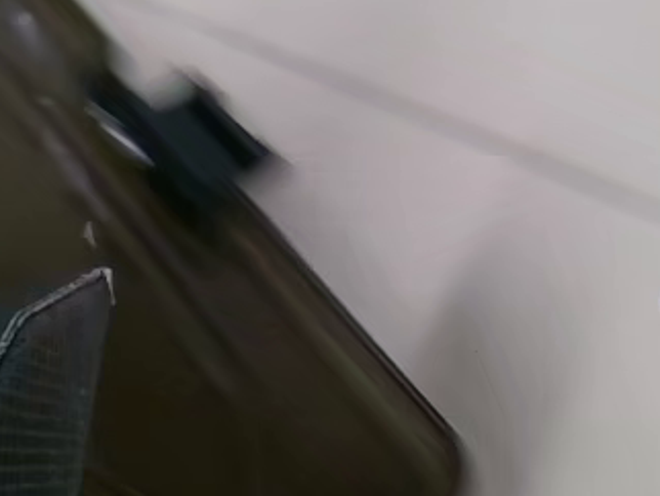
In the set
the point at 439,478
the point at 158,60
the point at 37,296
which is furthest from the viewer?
the point at 158,60

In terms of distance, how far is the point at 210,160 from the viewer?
18.9cm

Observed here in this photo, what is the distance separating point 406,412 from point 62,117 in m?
0.11

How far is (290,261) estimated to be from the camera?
0.582 ft

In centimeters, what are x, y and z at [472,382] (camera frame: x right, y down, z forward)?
(2.9, 2.7, 16.8)

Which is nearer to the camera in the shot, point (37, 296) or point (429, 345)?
point (37, 296)

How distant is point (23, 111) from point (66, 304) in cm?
12.2

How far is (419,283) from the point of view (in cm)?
18.0

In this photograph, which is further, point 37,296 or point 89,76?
point 89,76

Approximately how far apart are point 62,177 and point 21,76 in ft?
0.11

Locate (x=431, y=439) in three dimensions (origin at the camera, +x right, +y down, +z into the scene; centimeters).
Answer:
(2.0, 3.8, 16.0)

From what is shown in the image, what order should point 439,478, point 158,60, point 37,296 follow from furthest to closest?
point 158,60, point 439,478, point 37,296

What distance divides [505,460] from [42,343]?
10.8 centimetres

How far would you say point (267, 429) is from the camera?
15.6cm

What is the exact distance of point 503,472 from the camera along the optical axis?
15.8 centimetres

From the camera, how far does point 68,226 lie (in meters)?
0.17

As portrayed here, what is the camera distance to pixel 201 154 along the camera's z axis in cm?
18.9

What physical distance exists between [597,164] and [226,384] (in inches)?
4.35

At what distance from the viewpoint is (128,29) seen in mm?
211

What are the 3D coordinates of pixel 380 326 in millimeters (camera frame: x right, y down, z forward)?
(10, 17, 172)

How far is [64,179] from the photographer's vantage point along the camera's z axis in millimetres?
182

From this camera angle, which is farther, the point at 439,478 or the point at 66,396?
the point at 439,478

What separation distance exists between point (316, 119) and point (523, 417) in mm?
87
